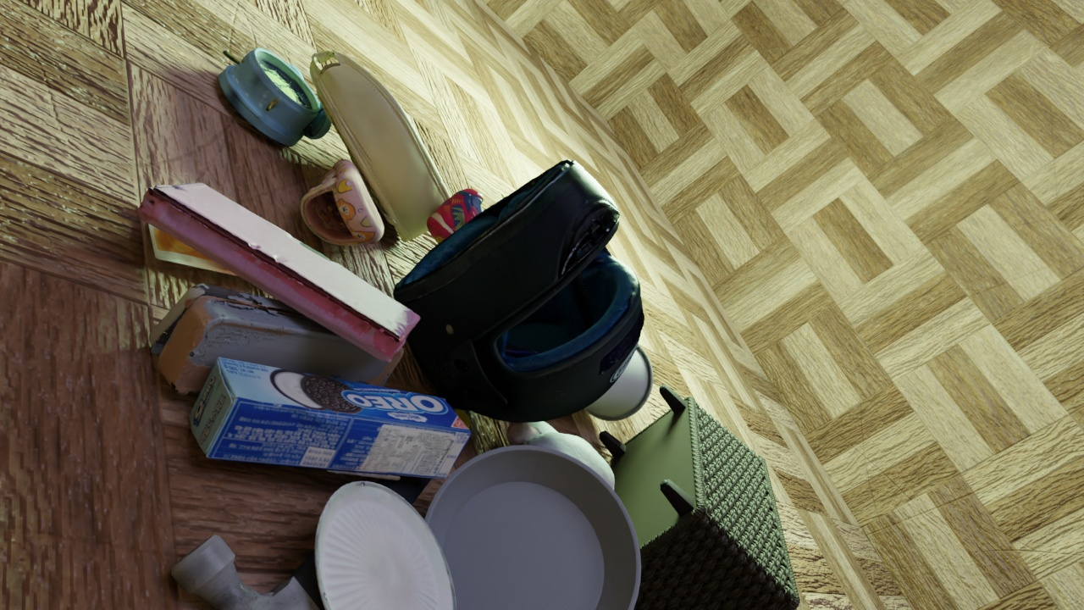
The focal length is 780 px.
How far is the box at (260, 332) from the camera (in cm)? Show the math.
Edges: (157, 361), (402, 350)
True span parallel to the image plane: about 20.8 cm
Span in pixels = sqrt((402 - 157)^2 + (361 - 350)^2) = 245 px
Distance from the camera = focal length * true span / span in pixels = 780 * 20.8 / 245 = 66.2 cm
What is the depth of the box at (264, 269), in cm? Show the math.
Edges: (150, 187), (407, 339)
True span parallel to the image plane: about 25.2 cm
Span in pixels = sqrt((407 - 150)^2 + (339 - 187)^2) = 299 px
Distance from the camera = focal length * true span / span in pixels = 780 * 25.2 / 299 = 65.7 cm
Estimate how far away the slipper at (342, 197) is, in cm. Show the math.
Edges: (336, 162), (376, 242)
True span parallel to the image plane: about 10.2 cm
Span in pixels = sqrt((376 - 336)^2 + (242 - 162)^2) = 89 px
Distance from the camera = focal length * true span / span in pixels = 780 * 10.2 / 89 = 89.4 cm
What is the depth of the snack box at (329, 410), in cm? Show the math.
Edges: (193, 404), (460, 452)
True span parallel to the image plane: about 22.2 cm
Span in pixels = sqrt((460 - 193)^2 + (452 - 404)^2) = 271 px
Distance from the camera = focal length * true span / span in pixels = 780 * 22.2 / 271 = 63.9 cm
